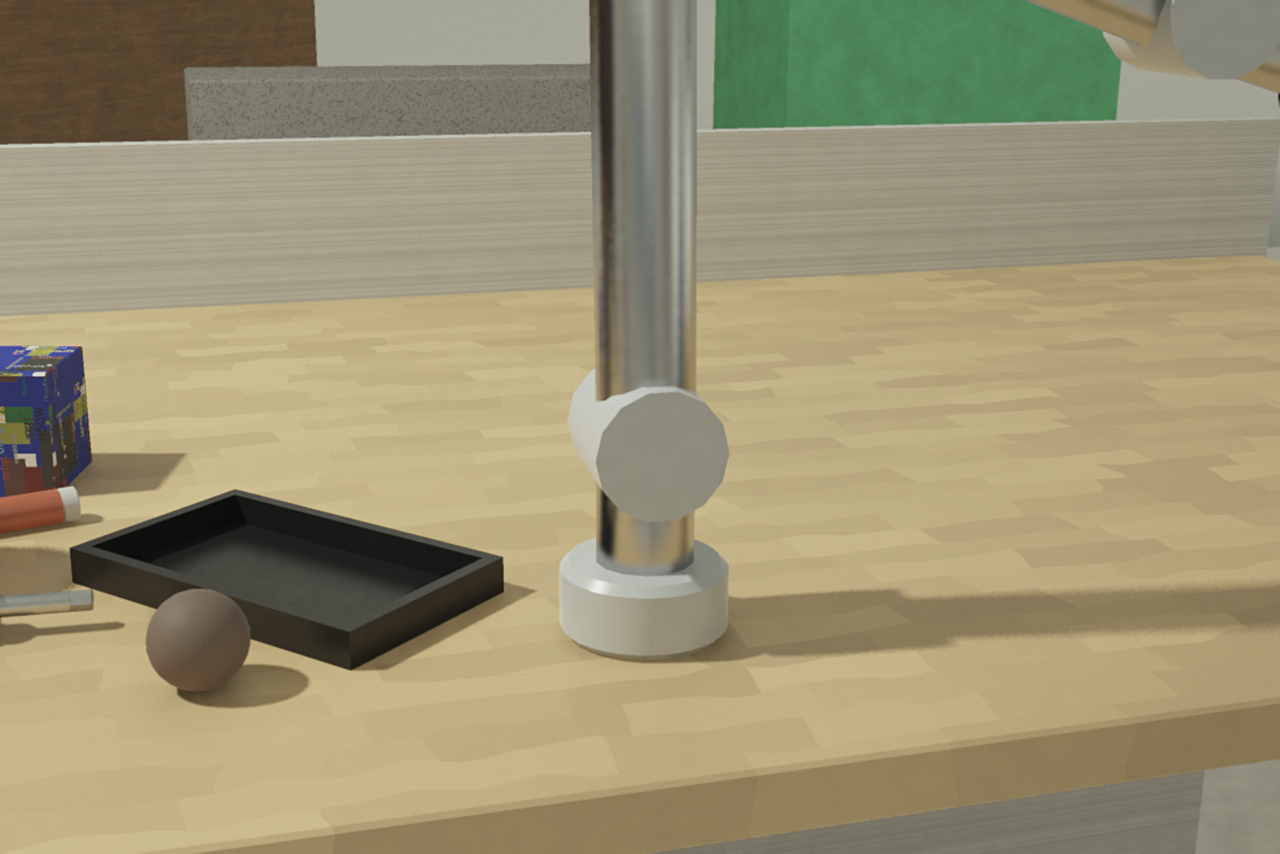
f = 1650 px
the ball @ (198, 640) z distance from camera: 674 mm
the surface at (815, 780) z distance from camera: 643 mm
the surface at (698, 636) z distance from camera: 733 mm
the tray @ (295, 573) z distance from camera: 818 mm
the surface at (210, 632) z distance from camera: 676 mm
